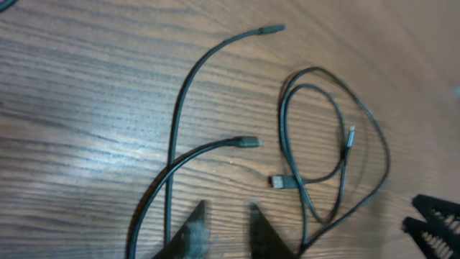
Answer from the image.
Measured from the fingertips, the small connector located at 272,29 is 8 inches away.
